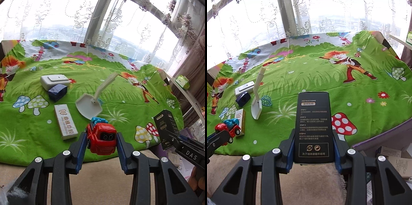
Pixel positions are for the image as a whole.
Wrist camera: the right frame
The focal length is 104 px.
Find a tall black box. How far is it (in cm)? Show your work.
Location: (313, 127)
Endpoints: (295, 128), (331, 127)
Span in the image = sqrt((331 - 295)^2 + (128 - 127)^2) = 36 px
Actual span: about 3.7 cm
Distance = focal length * actual span / span in the image = 104 * 3.7 / 36 = 10.7 cm
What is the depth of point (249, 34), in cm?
45.9
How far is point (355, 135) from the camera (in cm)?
17.8
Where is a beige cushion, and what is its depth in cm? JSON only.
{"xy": [313, 185], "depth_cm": 11.0}
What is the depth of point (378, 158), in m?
0.064
